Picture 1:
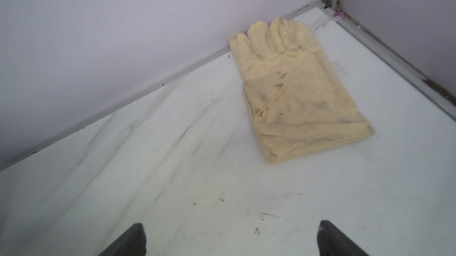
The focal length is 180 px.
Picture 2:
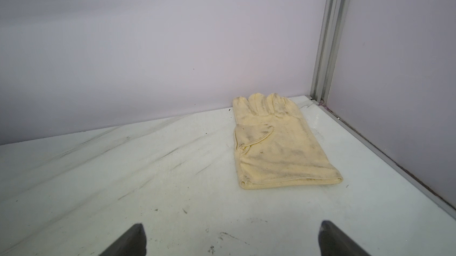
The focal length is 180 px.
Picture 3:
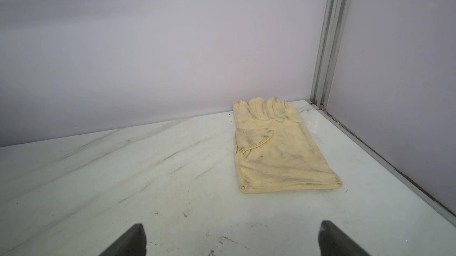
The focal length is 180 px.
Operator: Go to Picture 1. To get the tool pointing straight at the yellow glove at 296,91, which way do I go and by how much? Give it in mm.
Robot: 96 to the right / 15 up
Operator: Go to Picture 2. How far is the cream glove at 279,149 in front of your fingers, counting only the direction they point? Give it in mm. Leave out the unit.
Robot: 177
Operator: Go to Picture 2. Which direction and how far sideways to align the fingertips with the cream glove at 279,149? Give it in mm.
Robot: 76 to the right
